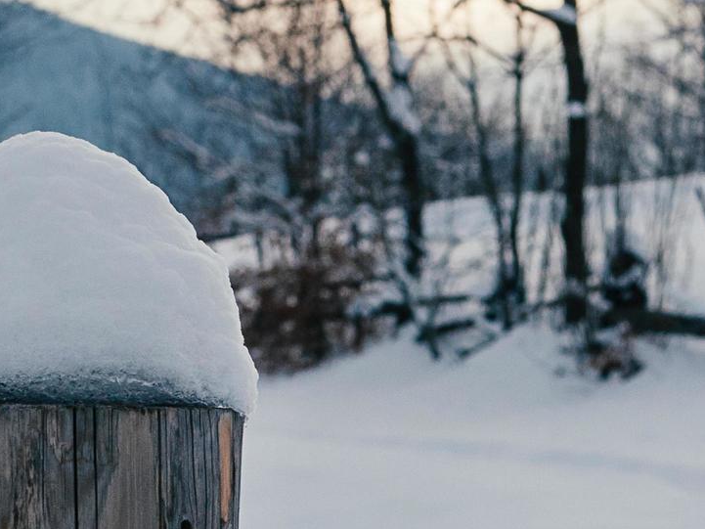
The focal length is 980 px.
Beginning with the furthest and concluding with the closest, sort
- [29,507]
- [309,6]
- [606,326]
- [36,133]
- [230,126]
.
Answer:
1. [230,126]
2. [309,6]
3. [606,326]
4. [36,133]
5. [29,507]

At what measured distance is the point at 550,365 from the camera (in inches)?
341

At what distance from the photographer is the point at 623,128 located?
8.58 meters

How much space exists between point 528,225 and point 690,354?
110 inches

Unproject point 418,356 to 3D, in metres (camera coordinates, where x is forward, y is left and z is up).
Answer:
(9.84, -0.64, -0.90)

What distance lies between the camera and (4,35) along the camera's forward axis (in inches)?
769

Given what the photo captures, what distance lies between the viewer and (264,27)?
12106mm

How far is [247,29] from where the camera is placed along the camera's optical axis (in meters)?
12.1

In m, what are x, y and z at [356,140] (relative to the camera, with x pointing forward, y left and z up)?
(13.43, -0.05, 1.71)

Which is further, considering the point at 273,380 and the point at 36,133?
the point at 273,380

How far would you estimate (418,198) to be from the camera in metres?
10.6

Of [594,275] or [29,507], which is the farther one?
[594,275]

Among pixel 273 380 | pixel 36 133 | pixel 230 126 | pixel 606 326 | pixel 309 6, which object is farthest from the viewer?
pixel 230 126

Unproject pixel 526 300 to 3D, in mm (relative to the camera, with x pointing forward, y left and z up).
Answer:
(10172, -1747, -360)

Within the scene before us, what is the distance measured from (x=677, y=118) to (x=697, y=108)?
16.7 m

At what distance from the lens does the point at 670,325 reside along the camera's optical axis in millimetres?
8299

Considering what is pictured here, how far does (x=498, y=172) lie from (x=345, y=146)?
8.48m

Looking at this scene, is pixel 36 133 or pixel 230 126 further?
pixel 230 126

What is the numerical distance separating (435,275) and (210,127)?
364 inches

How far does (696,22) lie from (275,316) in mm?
18911

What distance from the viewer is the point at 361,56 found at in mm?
10641

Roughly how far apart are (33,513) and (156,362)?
216 mm

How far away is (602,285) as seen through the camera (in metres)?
8.74
